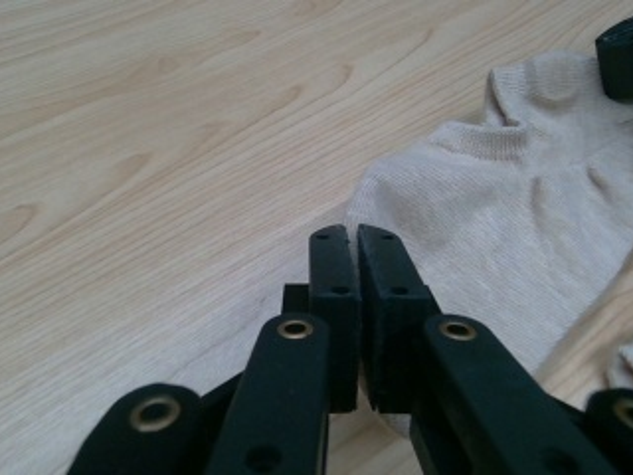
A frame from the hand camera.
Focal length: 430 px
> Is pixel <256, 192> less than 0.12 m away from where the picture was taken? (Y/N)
N
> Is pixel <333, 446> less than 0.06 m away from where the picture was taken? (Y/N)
N
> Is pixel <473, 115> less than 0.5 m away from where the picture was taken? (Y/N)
Y
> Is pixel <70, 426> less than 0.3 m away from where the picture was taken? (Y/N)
Y
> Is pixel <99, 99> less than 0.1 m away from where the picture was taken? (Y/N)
N
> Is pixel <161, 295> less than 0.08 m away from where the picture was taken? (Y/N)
N
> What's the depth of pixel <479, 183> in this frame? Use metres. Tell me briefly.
About 0.150 m.
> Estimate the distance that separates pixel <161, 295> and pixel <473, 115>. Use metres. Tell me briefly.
It's about 0.168 m.
